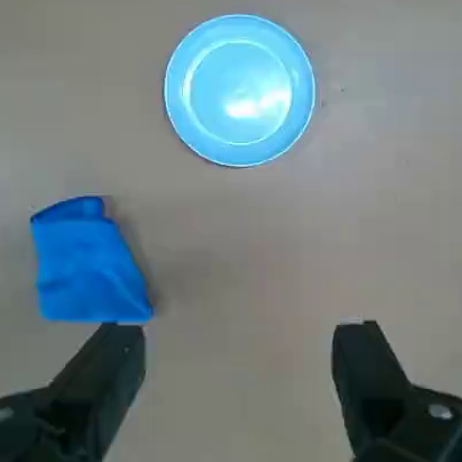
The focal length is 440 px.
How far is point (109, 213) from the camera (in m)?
0.610
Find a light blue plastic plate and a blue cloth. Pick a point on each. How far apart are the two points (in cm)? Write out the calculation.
Light blue plastic plate: at (239, 79), depth ~ 59.8 cm
Blue cloth: at (89, 276), depth ~ 58.3 cm
Difference in the image plane ~ 32.9 cm
Depth difference = 59.8 - 58.3 = 1.5 cm
Straight-line distance = sqrt(difference in the image plane**2 + depth difference**2) = sqrt(32.9**2 + 1.5**2) = 32.9 cm
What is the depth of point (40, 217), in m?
0.573
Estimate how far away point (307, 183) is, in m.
0.624
